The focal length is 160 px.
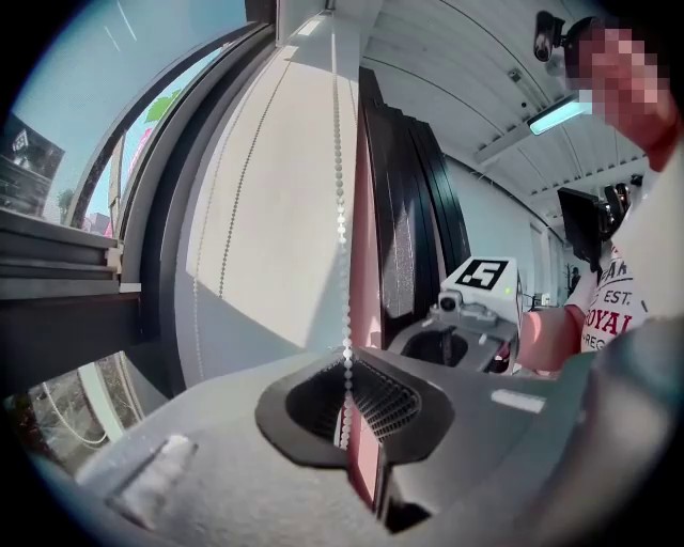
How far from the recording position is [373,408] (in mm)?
78

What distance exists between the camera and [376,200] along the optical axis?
0.935ft

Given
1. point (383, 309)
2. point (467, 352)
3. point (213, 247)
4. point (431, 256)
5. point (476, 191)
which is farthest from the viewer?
point (476, 191)

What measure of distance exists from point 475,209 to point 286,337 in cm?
245.3

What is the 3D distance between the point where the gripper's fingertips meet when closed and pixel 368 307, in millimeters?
171

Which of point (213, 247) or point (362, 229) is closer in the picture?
point (213, 247)

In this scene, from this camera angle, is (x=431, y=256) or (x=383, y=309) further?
(x=431, y=256)

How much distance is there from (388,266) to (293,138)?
0.900 feet

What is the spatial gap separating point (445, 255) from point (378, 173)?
1.044 ft

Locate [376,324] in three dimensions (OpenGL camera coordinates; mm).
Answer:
(60, -96, -274)

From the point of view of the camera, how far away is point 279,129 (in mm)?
210

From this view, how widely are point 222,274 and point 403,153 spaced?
587 millimetres

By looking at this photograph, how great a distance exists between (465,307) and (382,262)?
15.4 centimetres

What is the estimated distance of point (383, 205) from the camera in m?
0.287

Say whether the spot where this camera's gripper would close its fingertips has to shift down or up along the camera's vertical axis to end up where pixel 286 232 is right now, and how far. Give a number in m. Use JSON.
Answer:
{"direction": "up", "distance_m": 0.104}

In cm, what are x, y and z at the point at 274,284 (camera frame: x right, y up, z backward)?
(-9.0, -1.9, -20.0)

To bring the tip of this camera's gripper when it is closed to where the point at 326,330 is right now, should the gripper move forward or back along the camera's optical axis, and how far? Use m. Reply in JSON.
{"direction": "forward", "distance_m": 0.098}

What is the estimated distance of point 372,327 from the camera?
0.274 m

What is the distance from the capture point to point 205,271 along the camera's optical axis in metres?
0.180

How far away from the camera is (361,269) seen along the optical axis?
28.1cm

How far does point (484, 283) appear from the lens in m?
0.141

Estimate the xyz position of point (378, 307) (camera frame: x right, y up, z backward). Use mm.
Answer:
(63, -65, -276)

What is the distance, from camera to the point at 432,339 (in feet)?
0.550

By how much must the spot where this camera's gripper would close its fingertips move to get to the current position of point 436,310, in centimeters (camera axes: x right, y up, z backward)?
(10.8, 0.3, -7.0)

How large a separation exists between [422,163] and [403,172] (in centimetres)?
10.5

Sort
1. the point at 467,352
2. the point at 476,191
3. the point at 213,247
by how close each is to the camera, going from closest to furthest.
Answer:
the point at 467,352 → the point at 213,247 → the point at 476,191

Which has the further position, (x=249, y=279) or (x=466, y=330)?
(x=249, y=279)
